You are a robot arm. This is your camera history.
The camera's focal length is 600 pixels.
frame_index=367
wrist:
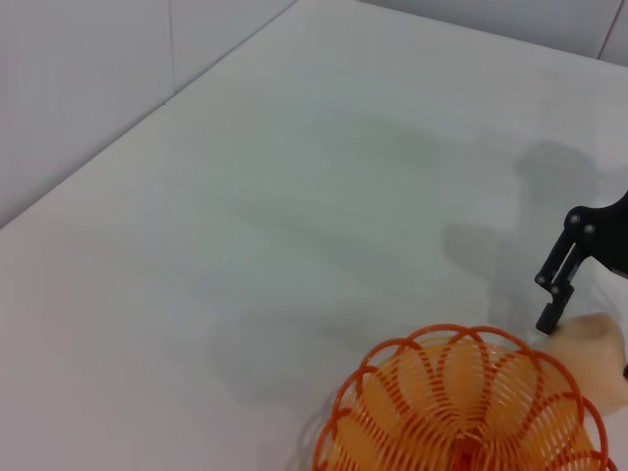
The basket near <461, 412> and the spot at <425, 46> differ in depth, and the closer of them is the basket near <461, 412>.
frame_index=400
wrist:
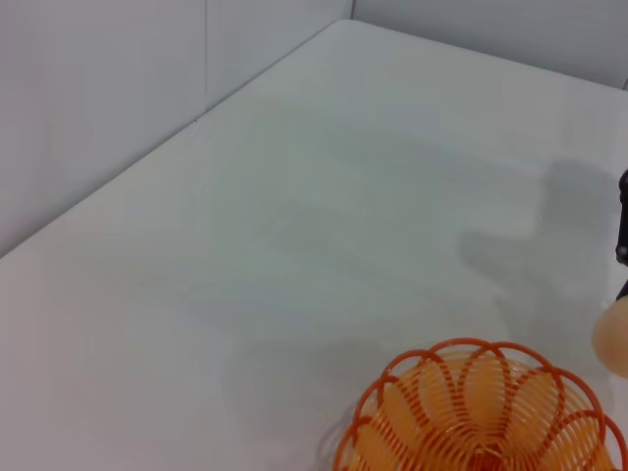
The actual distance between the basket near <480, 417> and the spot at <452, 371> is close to 3.0 centimetres.
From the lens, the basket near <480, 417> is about 33.2 centimetres away.
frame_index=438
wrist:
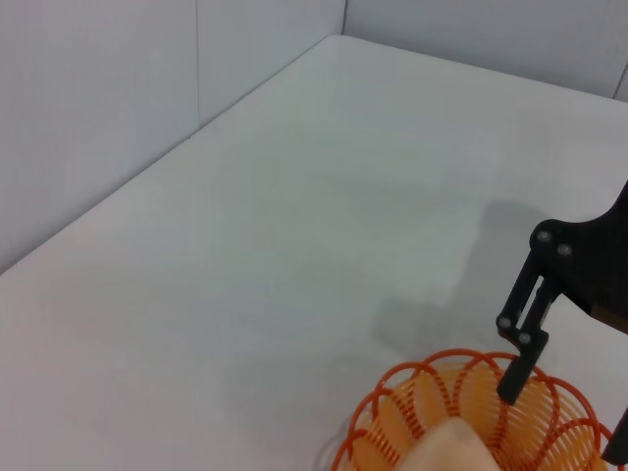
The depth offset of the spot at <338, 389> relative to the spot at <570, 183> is -23.1 centimetres.
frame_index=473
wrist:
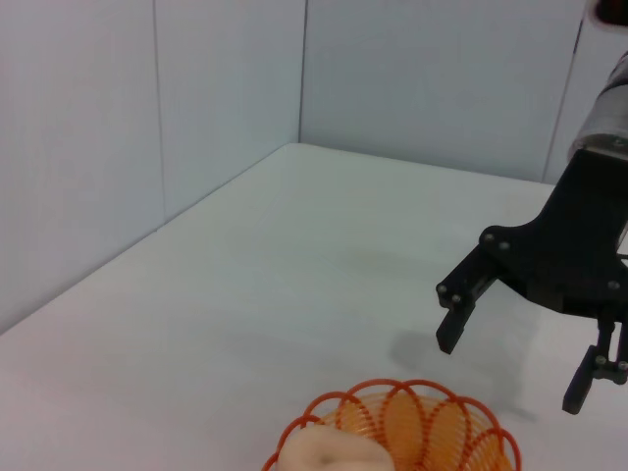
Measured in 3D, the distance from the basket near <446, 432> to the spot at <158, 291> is 30.1 centimetres.
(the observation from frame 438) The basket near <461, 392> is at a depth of 33.3 centimetres.
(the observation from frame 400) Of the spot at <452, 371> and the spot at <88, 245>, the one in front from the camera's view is the spot at <452, 371>.
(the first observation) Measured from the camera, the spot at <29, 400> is 32.9 centimetres away.
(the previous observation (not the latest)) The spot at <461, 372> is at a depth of 33.4 centimetres.
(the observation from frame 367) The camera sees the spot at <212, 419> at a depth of 33.3 centimetres.
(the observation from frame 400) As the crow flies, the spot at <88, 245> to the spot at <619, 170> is 51.6 centimetres.
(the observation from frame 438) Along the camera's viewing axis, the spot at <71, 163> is 45.6 centimetres out.
